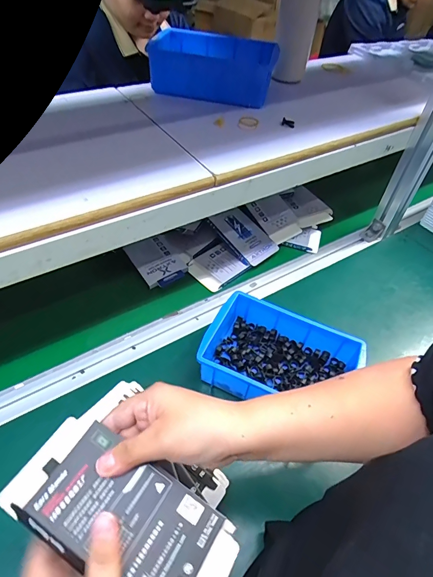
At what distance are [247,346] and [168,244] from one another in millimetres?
248

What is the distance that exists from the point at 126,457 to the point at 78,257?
0.211m

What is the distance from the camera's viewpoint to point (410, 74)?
71.8cm

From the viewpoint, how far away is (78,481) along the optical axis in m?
0.276

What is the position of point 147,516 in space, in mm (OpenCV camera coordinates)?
(-53, 173, 270)

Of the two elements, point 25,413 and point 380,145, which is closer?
point 25,413

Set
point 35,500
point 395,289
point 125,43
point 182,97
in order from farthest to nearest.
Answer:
1. point 125,43
2. point 395,289
3. point 182,97
4. point 35,500

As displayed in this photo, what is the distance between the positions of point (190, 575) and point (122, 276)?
429 mm

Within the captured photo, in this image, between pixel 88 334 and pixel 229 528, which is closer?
pixel 229 528

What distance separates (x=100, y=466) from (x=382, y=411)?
0.742ft

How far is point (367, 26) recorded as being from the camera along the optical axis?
1243mm

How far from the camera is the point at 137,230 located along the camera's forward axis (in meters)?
0.407

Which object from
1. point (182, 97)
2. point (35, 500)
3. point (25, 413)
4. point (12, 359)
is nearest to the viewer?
point (35, 500)

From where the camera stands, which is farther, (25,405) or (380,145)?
(380,145)

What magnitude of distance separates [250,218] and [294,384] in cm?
33.8

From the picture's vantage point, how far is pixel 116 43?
0.864 m

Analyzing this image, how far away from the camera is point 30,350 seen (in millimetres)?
502

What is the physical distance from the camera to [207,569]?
26.6 cm

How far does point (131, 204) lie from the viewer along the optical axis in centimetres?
38.9

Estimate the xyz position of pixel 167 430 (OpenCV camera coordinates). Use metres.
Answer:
(-0.037, 0.108, 0.272)

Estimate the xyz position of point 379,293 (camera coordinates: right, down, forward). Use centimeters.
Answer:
(29.0, 0.9, 63.4)

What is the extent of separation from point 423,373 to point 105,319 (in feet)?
1.411

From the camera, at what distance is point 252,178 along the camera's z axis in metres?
0.451
